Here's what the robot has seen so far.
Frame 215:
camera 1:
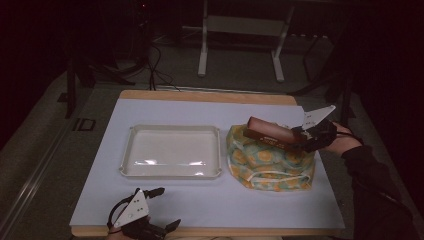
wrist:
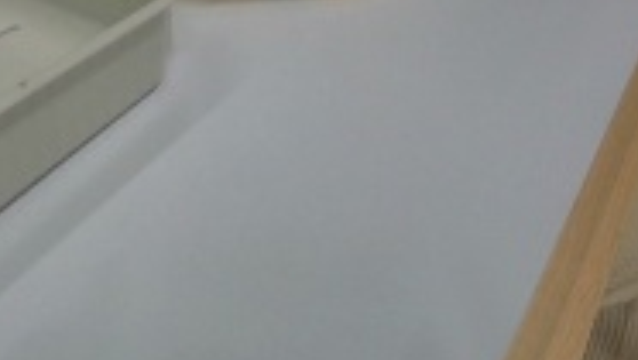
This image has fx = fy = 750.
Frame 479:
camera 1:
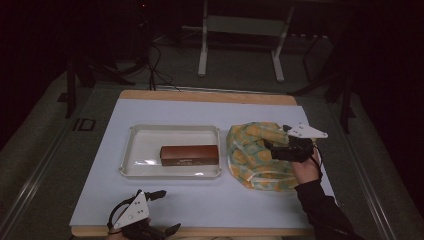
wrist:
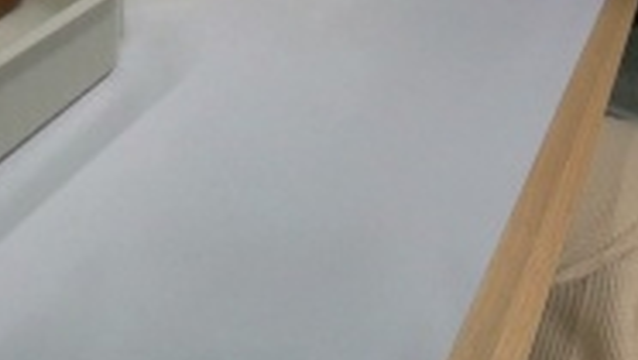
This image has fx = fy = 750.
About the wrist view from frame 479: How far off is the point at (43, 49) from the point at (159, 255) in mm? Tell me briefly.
Approximately 73 mm.
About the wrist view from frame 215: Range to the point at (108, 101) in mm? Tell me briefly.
Somewhere near 239 mm.
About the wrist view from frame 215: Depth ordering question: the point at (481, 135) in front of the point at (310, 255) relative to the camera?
No.
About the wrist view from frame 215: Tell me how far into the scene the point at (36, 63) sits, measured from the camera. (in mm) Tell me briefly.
264 mm, roughly.
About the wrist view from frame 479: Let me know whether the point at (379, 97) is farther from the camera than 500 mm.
No.
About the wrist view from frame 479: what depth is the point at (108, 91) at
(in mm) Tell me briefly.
The point at (108, 91) sits about 254 mm away.
